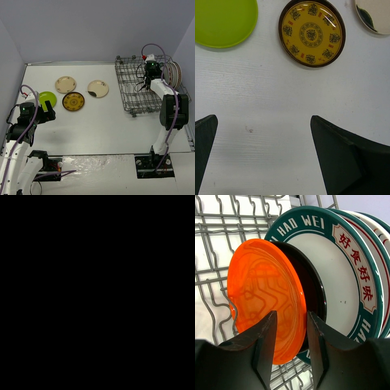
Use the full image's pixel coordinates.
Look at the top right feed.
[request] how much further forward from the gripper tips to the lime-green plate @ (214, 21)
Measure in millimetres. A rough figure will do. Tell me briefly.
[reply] Something like 221 mm.
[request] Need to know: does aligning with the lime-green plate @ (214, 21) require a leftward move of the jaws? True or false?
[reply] True.
